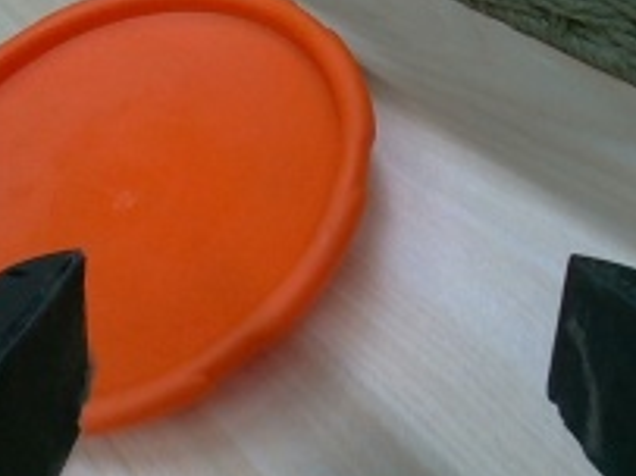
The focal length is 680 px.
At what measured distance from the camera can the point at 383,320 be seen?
17.1 cm

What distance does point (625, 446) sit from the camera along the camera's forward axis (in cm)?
8.6

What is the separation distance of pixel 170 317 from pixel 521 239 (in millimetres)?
91

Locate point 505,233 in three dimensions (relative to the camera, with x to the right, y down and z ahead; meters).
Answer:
(0.047, -0.001, 0.177)

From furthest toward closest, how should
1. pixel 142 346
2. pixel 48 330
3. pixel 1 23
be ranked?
pixel 1 23 → pixel 142 346 → pixel 48 330

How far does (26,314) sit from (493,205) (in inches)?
5.25

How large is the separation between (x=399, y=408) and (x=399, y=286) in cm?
3.1

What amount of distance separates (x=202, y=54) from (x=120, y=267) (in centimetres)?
7.5

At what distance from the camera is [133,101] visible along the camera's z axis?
0.704 ft

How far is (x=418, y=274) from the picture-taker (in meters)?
0.175

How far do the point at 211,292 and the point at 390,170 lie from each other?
60mm

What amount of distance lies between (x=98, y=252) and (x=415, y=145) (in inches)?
3.75

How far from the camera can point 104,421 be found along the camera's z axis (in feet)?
0.484

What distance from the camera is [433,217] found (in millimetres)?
183

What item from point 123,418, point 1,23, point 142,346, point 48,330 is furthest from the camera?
point 1,23

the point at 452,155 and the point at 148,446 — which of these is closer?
the point at 148,446

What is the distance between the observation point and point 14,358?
0.069 metres

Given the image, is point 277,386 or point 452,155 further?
point 452,155

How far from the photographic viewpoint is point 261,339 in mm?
151

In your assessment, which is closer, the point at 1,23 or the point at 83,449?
the point at 83,449

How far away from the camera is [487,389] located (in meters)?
0.158

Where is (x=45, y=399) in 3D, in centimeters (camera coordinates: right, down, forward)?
(-3.2, 1.9, 7.8)

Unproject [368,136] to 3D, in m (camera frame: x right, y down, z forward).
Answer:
(0.012, -0.026, 0.175)
